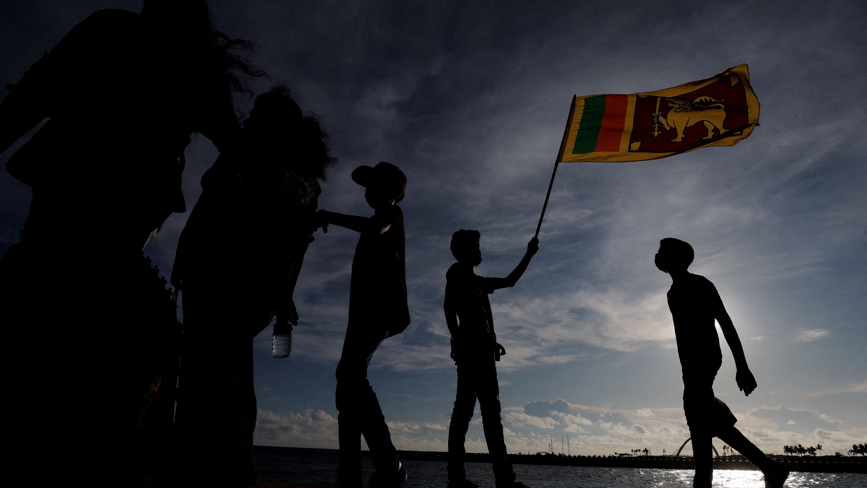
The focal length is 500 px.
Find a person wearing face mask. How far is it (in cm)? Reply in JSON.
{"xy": [241, 284], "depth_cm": 164.4}
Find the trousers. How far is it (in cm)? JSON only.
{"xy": [361, 407], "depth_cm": 235.7}
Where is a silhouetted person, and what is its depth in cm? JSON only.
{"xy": [370, 323], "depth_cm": 247.0}
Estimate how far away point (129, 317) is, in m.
1.304
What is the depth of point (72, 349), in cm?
125.1
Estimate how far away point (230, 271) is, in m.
1.632
